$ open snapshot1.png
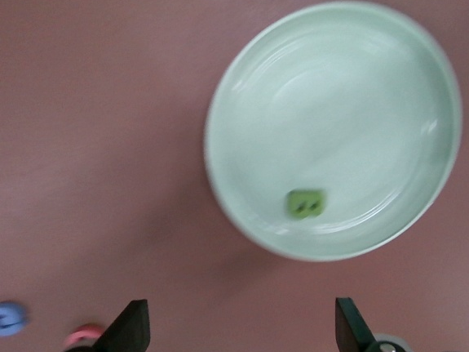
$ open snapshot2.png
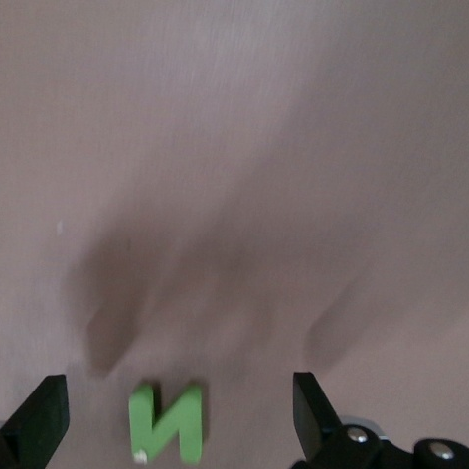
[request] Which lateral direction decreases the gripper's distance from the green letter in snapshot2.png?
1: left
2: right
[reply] 1
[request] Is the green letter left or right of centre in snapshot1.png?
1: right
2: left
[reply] 1
